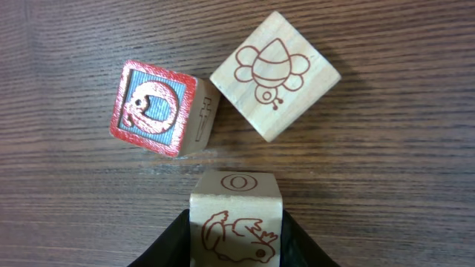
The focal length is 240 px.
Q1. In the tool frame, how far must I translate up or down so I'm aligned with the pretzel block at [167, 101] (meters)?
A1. 0.046 m up

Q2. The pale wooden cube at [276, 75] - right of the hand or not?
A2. Yes

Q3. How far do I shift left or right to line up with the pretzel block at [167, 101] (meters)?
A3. 0.024 m left

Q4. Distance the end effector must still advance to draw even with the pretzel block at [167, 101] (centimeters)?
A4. 0.9 cm

